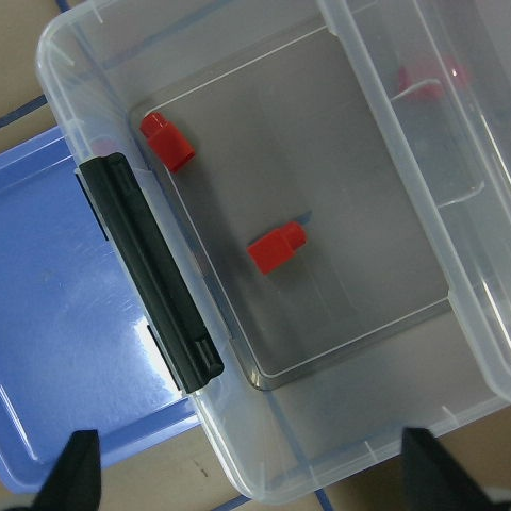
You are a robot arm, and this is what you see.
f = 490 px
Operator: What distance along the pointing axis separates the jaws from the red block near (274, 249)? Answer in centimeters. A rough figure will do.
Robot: roughly 33 cm
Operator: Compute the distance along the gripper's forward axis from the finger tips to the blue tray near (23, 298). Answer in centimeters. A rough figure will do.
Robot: roughly 37 cm
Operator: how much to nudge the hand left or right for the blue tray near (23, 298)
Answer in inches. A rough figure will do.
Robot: left 9 in
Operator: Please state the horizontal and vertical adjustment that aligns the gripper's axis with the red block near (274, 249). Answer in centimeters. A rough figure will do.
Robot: right 5 cm / up 3 cm
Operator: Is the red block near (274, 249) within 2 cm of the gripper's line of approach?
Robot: no
